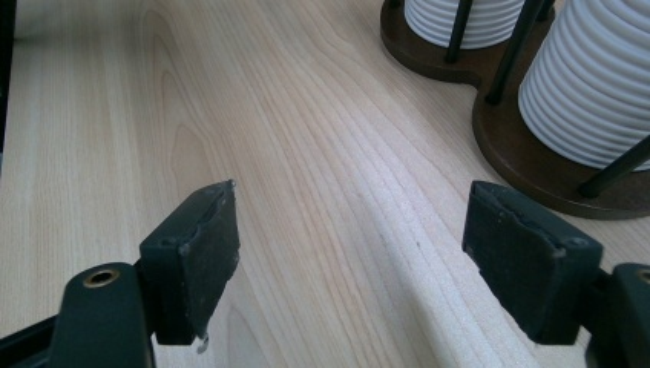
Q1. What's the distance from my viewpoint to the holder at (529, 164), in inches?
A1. Depth: 6.4 in.

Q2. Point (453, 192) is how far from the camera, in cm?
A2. I'd estimate 17.2 cm.

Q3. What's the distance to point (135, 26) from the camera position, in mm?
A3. The camera is 286 mm from point (135, 26).

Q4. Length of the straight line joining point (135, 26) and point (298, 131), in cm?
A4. About 19.7 cm apart.

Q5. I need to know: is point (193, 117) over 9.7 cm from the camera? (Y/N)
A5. Y

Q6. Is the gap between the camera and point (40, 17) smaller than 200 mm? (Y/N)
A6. N

